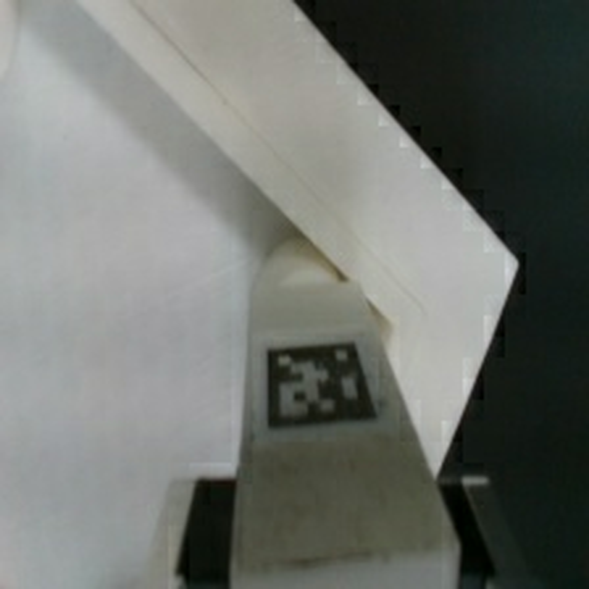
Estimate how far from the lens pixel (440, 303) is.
0.119 meters

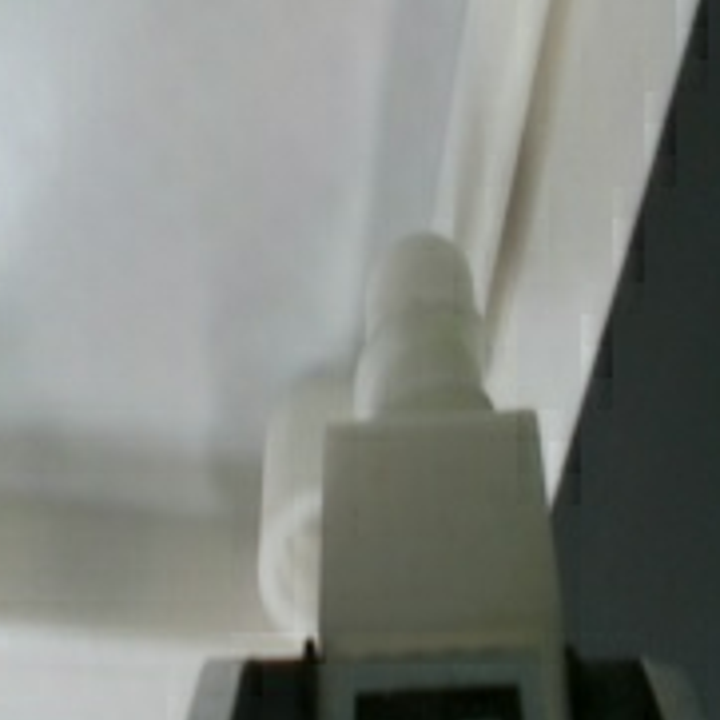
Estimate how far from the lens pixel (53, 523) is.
0.176 meters

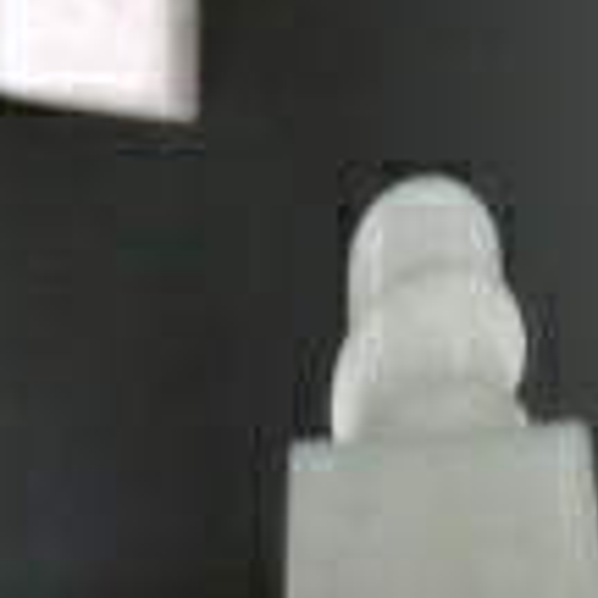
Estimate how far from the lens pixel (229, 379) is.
0.186 meters

